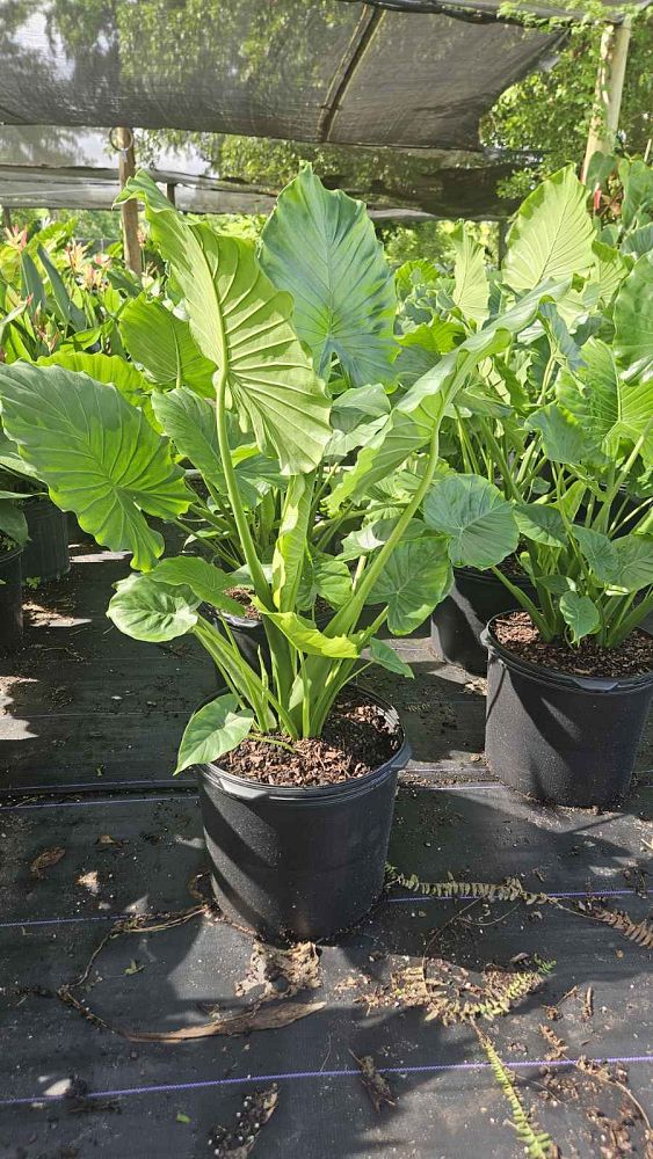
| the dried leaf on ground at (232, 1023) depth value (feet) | 4.9 |
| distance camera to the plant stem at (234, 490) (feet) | 4.9 |
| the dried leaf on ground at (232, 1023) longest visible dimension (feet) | 1.1 |
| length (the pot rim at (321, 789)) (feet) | 1.1 |
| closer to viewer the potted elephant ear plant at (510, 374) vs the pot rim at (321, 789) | pot rim |
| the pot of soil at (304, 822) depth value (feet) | 5.1 |
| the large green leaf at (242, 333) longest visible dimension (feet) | 1.5 |
